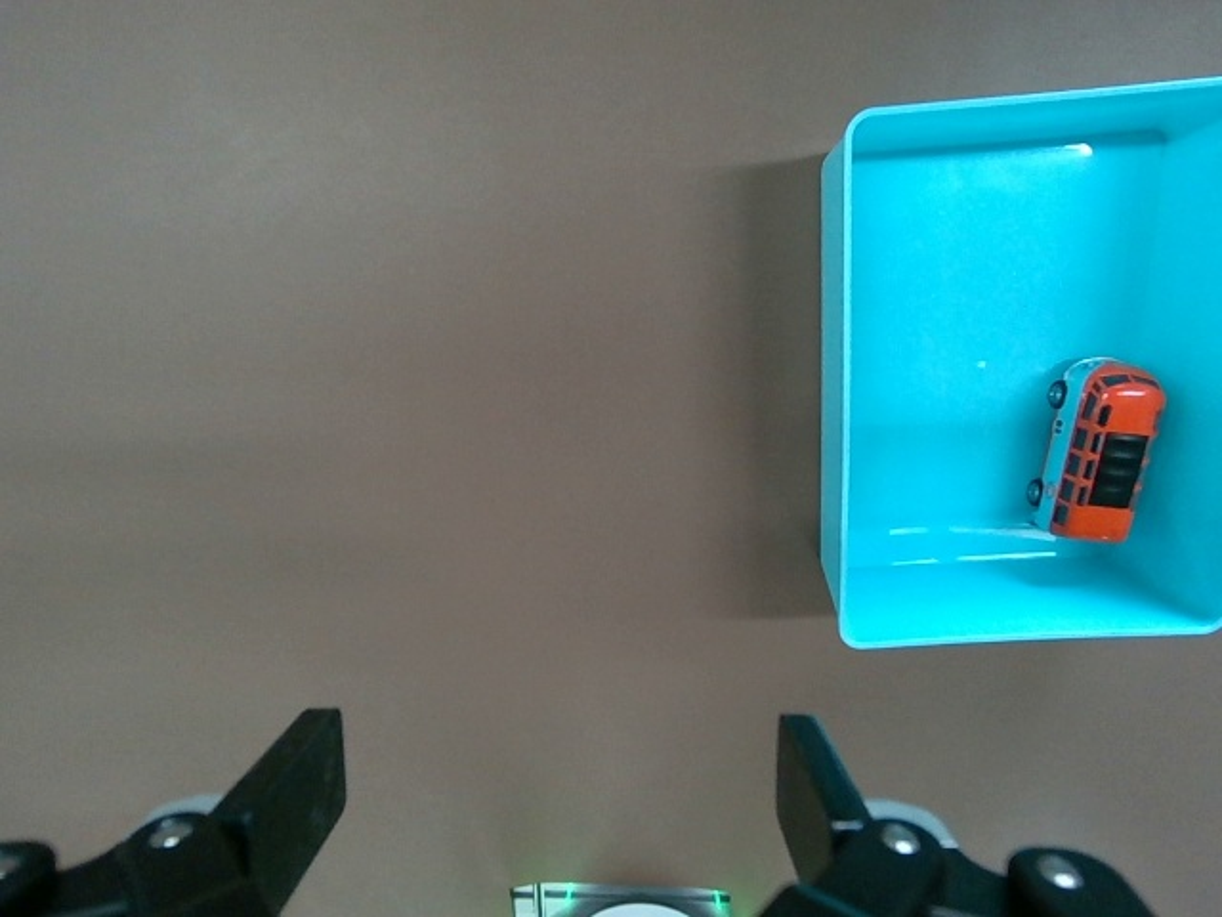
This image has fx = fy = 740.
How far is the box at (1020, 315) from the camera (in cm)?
43.4
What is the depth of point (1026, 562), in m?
0.556
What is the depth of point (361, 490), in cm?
56.0
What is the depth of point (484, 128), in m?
0.490
